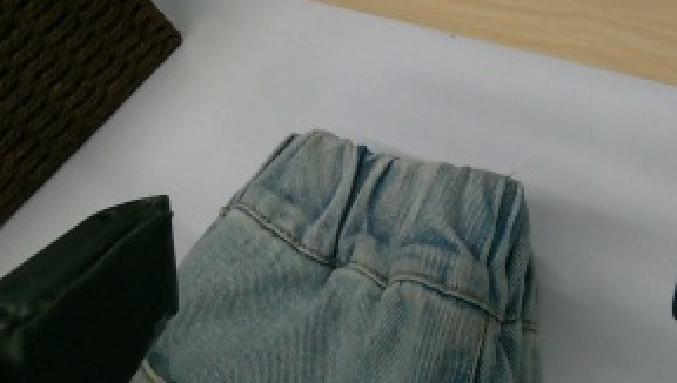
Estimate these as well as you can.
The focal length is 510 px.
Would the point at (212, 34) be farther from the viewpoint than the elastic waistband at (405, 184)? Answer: yep
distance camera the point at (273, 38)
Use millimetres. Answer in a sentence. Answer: From the lens, the point at (273, 38) is about 354 mm away.
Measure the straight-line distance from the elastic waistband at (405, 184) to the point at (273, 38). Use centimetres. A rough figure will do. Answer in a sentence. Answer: The elastic waistband at (405, 184) and the point at (273, 38) are 21 cm apart.
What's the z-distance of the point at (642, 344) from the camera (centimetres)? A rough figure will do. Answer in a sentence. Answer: Seen from the camera, the point at (642, 344) lies at a depth of 18 cm.
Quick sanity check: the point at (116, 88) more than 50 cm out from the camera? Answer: nope
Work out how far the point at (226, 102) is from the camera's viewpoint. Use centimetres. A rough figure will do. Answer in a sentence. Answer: Seen from the camera, the point at (226, 102) lies at a depth of 34 cm.
